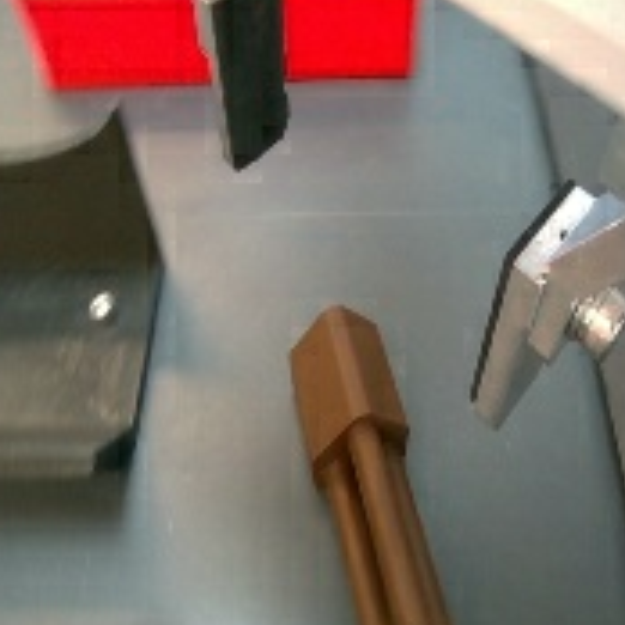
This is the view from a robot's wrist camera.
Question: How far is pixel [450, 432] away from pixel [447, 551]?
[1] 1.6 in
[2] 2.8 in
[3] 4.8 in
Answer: 1

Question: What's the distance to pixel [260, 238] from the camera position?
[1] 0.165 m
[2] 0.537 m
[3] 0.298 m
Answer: 3

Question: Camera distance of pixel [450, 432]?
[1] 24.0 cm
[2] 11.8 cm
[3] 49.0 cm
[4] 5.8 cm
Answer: 1

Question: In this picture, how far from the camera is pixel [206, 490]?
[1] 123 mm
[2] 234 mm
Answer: 2

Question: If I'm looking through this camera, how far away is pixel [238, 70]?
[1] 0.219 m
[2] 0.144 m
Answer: 2

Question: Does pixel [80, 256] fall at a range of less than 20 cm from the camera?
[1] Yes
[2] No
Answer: 2

